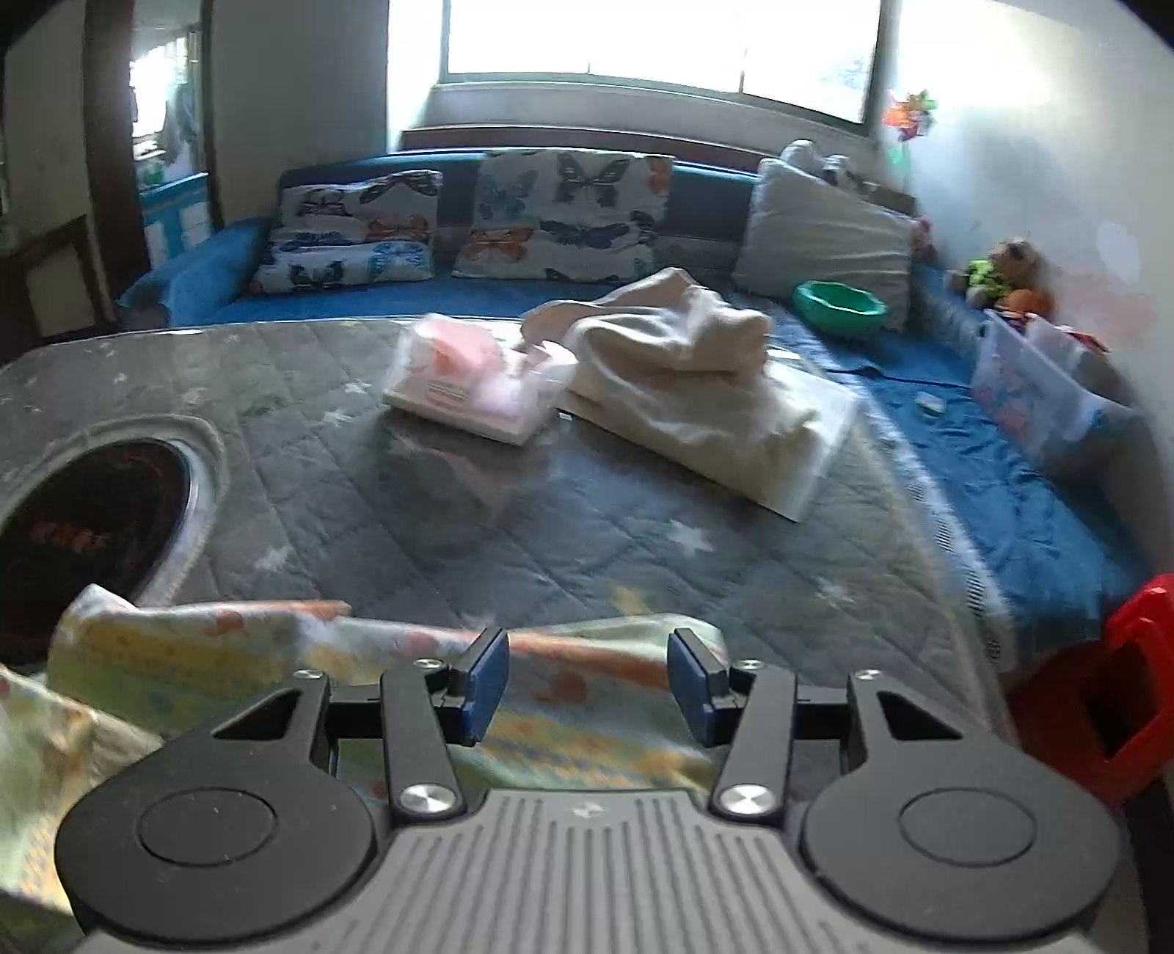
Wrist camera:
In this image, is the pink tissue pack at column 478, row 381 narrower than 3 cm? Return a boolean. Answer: False
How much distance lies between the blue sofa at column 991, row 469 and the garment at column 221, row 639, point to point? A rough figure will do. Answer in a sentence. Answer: As the crow flies, the blue sofa at column 991, row 469 to the garment at column 221, row 639 is 128 cm.
